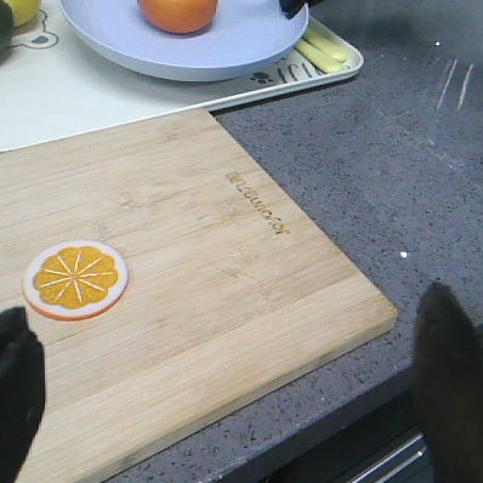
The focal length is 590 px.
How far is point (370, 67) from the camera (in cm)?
58.3
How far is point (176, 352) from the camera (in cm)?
31.6
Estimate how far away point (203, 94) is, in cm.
51.9
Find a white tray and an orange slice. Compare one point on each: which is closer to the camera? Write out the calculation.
White tray: pixel (52, 90), depth ≈ 50.0 cm
Orange slice: pixel (74, 280), depth ≈ 33.8 cm
Compare the depths: 33.8 < 50.0
Closer: orange slice
